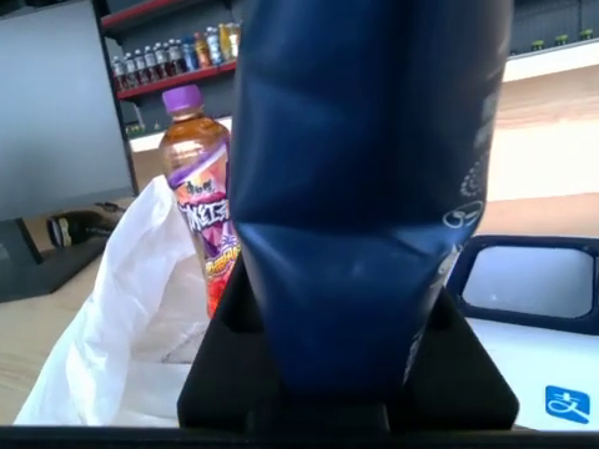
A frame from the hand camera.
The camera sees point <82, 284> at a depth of sixty-two centimetres.
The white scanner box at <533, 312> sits twenty-two centimetres from the camera.
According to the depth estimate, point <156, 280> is forty-two centimetres from the camera.
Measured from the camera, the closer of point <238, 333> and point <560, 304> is point <238, 333>.
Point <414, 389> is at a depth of seven centimetres.
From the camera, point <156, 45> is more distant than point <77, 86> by one hundred sixty-five centimetres.
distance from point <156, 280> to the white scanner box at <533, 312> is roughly thirty-four centimetres
